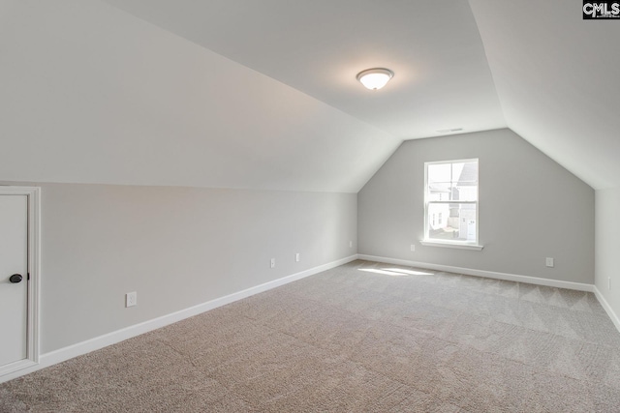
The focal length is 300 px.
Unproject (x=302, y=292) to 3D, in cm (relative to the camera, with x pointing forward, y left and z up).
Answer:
(421, 10, -120)

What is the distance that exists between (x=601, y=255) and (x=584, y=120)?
2747mm

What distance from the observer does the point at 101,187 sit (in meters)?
2.67

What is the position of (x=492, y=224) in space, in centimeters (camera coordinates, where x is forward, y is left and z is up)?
(496, -300, -30)

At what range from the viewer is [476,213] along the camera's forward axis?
5.14m

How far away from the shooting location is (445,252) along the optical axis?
17.8ft

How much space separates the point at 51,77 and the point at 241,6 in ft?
4.09

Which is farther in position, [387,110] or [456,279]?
[456,279]

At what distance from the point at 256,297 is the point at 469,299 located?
2808 mm

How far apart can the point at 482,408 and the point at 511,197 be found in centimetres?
382

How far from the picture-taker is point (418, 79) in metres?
2.86

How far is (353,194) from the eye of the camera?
20.7 ft

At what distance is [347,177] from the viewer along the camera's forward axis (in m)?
5.52

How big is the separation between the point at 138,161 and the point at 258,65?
1.37 metres

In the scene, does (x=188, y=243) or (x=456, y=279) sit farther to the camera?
(x=456, y=279)

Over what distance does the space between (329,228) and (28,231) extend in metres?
4.19

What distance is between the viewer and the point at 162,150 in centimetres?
277

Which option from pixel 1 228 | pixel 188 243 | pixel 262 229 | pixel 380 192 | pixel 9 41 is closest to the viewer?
pixel 9 41

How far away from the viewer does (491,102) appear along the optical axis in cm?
348

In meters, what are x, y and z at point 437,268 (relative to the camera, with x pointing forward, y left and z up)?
(5.50, -2.32, -1.13)

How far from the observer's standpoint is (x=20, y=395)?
6.62 ft

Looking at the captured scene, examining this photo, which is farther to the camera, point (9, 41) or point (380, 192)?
point (380, 192)

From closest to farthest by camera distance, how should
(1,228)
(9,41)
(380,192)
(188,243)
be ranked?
(9,41) < (1,228) < (188,243) < (380,192)
